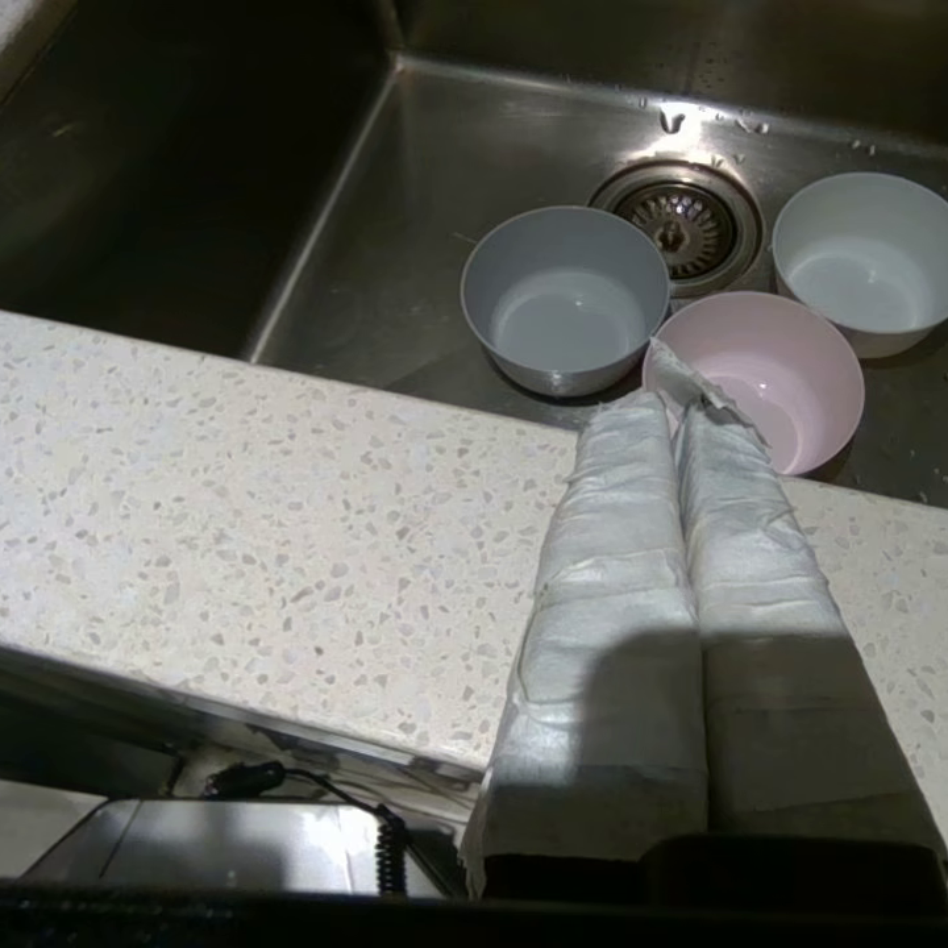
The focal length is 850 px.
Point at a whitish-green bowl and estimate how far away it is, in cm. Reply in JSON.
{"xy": [873, 252], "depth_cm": 53.6}
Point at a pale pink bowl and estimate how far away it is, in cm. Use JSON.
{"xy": [774, 377], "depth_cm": 48.9}
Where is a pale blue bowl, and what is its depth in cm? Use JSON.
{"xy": [562, 298], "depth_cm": 52.9}
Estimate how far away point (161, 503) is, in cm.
22.4
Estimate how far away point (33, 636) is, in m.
0.22
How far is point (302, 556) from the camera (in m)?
0.22
